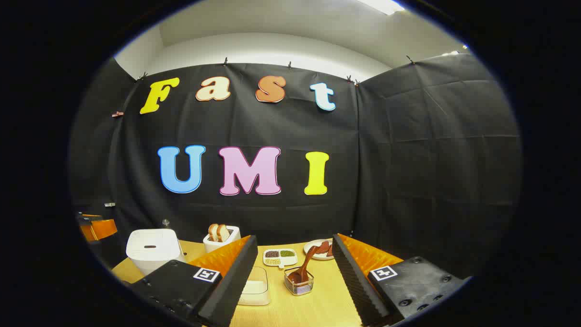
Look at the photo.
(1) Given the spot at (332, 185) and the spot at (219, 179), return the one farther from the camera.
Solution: The spot at (332, 185)
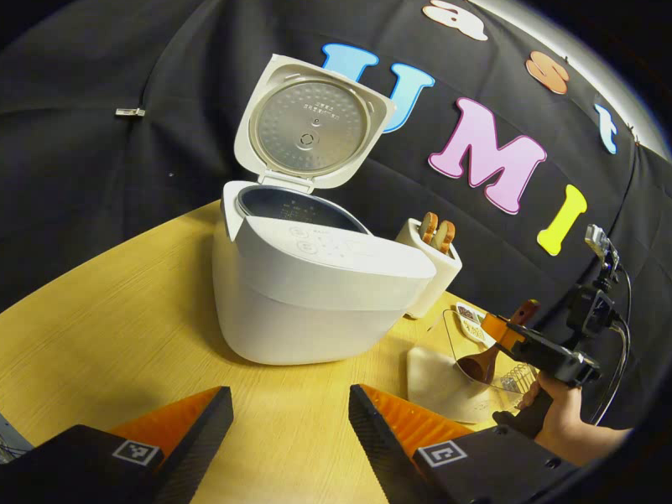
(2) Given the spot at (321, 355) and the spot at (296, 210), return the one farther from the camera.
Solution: The spot at (296, 210)
